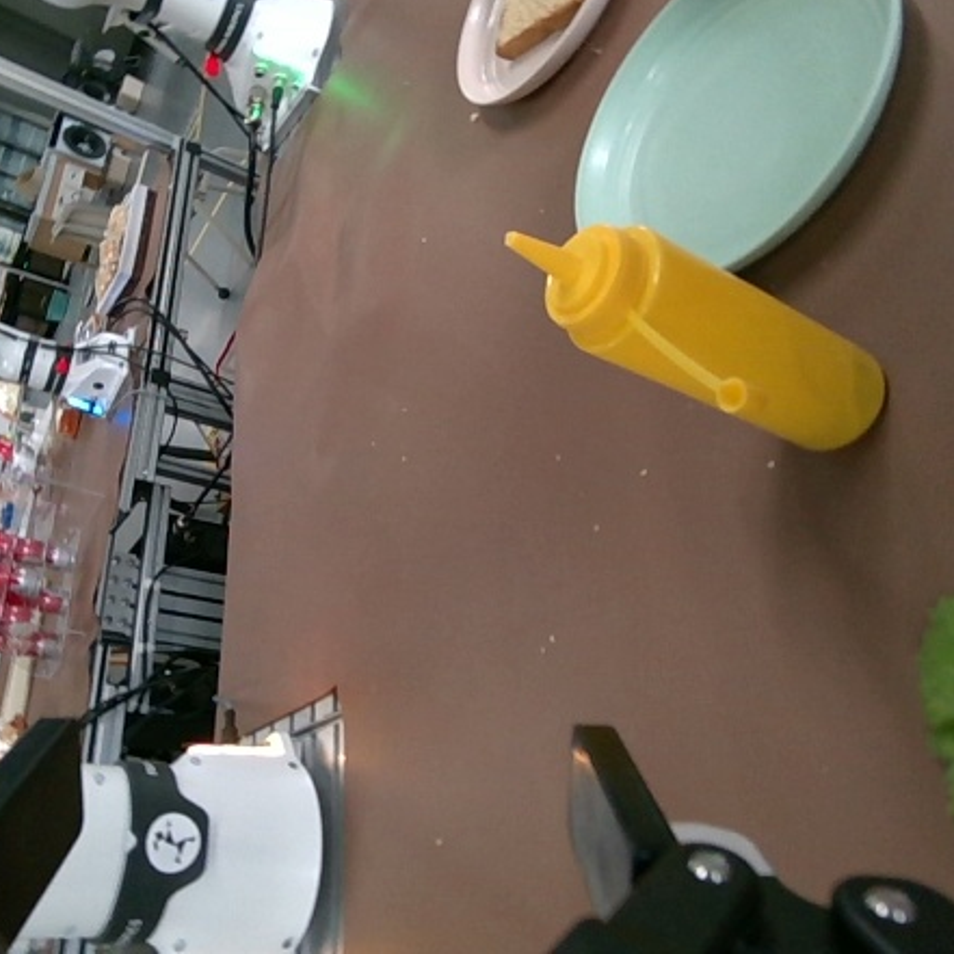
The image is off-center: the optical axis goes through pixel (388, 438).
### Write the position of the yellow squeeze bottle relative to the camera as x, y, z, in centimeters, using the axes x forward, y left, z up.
(28.2, -8.3, 4.7)

